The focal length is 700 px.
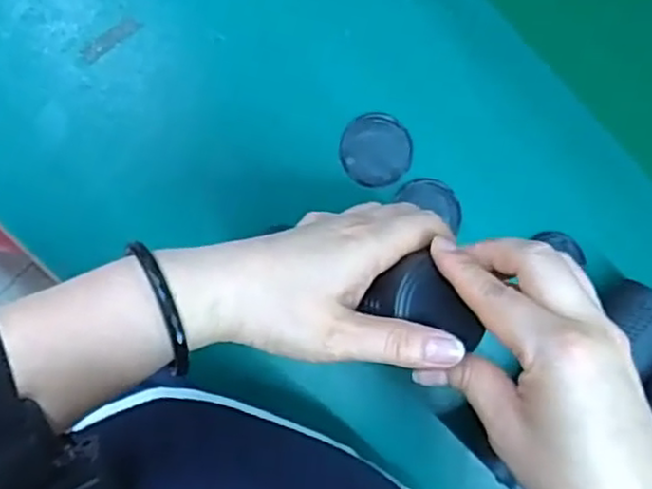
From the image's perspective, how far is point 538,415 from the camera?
274 mm

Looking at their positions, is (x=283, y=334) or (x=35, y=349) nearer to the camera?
(x=35, y=349)

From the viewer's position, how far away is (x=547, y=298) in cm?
28.8

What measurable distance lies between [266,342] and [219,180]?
19.8 cm

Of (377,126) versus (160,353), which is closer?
(160,353)

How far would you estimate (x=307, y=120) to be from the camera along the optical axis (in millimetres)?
480

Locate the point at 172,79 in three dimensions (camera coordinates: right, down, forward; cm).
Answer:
(-10.4, -11.2, 46.8)

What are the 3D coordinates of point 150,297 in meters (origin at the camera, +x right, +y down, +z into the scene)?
(-0.071, 0.021, 0.286)

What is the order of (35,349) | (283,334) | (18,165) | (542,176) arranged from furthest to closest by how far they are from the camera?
1. (542,176)
2. (18,165)
3. (283,334)
4. (35,349)

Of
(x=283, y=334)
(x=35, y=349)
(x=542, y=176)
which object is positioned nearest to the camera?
(x=35, y=349)

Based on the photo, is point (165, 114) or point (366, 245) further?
point (165, 114)

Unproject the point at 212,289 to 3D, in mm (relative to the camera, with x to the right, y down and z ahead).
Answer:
(-48, 19, 298)

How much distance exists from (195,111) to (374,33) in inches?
5.29

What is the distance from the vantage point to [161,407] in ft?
1.323

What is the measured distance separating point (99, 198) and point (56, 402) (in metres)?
0.225

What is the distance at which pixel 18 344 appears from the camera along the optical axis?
265mm

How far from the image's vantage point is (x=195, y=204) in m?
0.480

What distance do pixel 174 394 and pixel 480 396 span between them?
19.5 centimetres

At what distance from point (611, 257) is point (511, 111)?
13.3 cm

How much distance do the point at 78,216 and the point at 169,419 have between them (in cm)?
16.1

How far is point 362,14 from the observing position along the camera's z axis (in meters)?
0.475

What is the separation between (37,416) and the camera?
0.267 m
